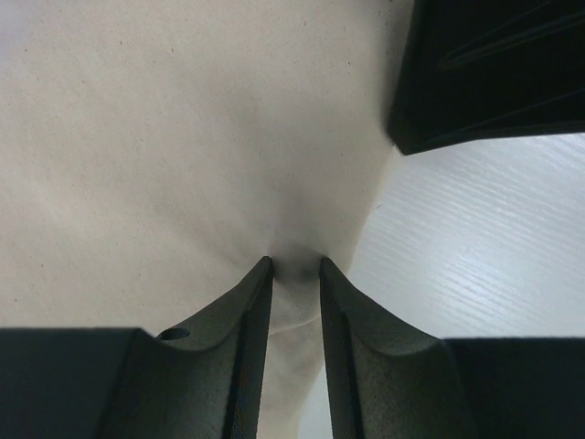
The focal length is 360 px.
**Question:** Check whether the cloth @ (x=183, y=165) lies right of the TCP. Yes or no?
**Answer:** No

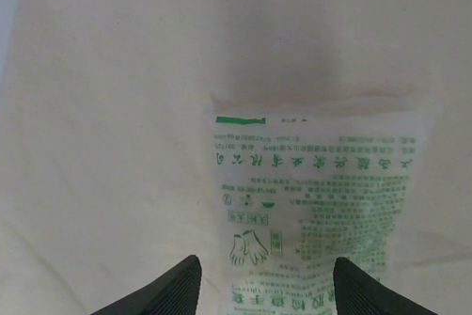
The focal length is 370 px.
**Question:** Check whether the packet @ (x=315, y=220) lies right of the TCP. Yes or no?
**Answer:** Yes

